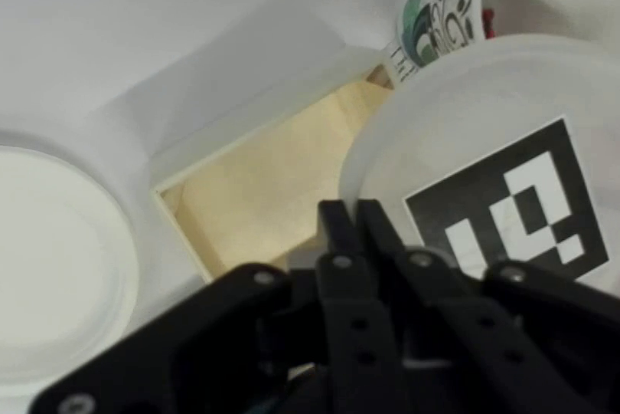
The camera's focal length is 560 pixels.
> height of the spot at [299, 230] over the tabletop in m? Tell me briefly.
It's 0.000 m up.
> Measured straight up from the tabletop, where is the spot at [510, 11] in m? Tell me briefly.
Its height is 0.030 m.
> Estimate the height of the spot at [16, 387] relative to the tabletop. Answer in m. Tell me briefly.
It's 0.016 m up.
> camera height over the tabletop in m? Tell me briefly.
It's 0.321 m up.
